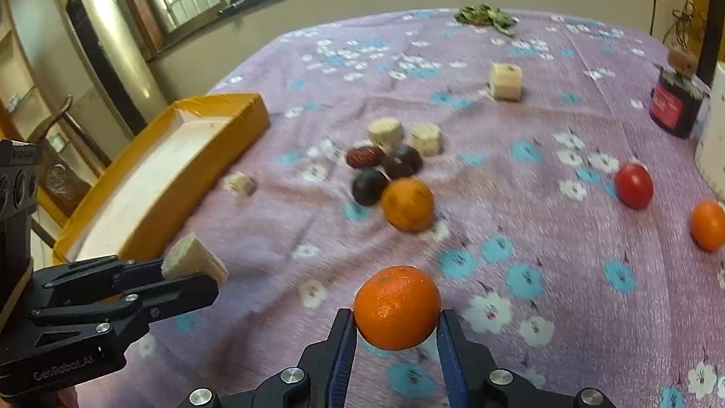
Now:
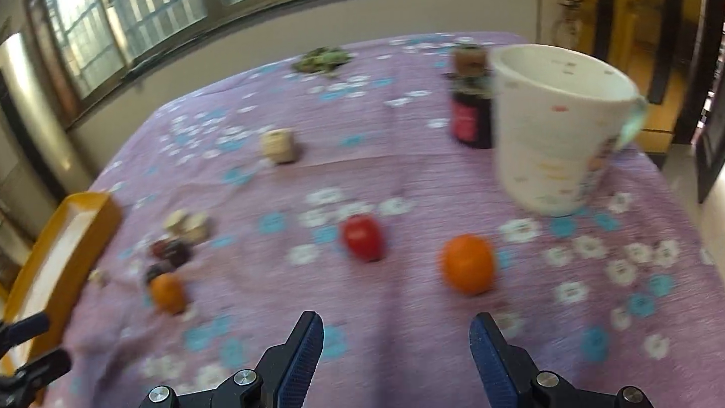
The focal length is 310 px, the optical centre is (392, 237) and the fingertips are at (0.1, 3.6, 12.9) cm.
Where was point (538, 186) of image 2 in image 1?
out of view
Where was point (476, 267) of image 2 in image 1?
[722, 230]
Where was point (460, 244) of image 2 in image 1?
[709, 208]
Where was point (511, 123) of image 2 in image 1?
out of view
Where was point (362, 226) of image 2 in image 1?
[638, 175]
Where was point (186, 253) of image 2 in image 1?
[417, 164]
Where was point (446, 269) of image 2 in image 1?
[690, 227]
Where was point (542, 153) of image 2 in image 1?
out of view
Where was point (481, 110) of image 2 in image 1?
[684, 106]
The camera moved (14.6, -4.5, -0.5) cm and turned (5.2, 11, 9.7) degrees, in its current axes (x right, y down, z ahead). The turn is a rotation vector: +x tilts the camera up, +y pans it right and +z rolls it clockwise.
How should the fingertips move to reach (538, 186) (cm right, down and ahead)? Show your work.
In image 1: out of view, so can't triangulate
Depth ≈ 18.7 cm
Right of the camera ≈ 9.7 cm
Down from the camera ≈ -3.4 cm
Offset = (right, down, depth) − fingertips = (9.7, -3.4, 18.7) − (0.1, 3.6, 12.9) = (9.6, -7.0, 5.8) cm
Is that point where the fingertips would close? no
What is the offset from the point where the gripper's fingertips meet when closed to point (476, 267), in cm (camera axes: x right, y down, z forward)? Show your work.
In image 1: (722, 230)
Lens distortion: too large to triangulate
Depth ≈ 16.0 cm
Right of the camera ≈ 4.5 cm
Down from the camera ≈ 1.6 cm
Offset = (right, down, depth) − fingertips = (4.5, 1.6, 16.0) − (0.1, 3.6, 12.9) = (4.4, -2.0, 3.1) cm
Is that point where the fingertips would close? no
